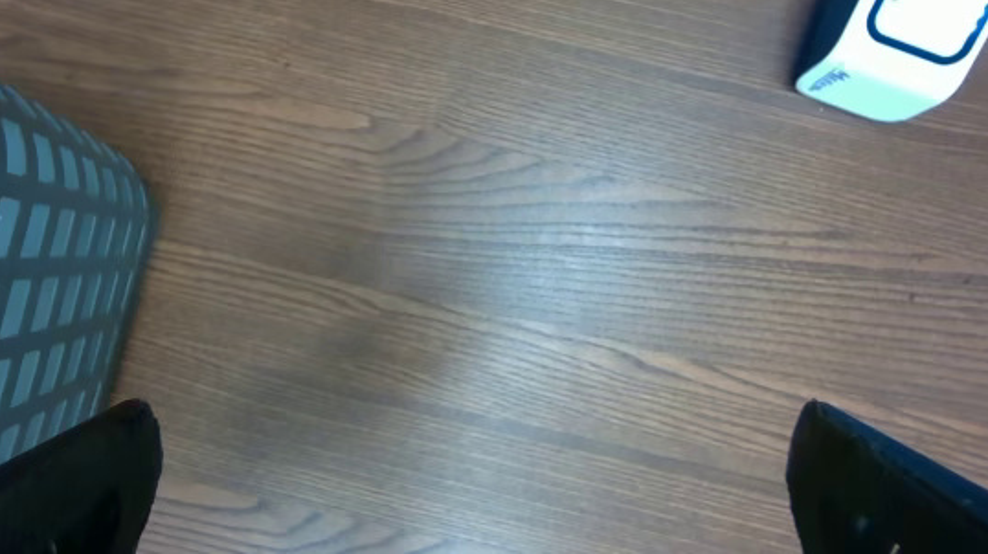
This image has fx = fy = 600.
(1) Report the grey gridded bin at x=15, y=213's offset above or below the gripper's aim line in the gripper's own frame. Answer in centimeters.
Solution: 3.1 centimeters down.
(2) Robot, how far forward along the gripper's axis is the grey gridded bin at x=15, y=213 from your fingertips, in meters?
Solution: About 0.151 meters.
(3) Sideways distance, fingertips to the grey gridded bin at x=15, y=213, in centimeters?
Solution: 18.7 centimeters left.
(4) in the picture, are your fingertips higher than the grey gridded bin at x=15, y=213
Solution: No.
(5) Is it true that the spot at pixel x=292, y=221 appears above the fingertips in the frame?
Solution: Yes.
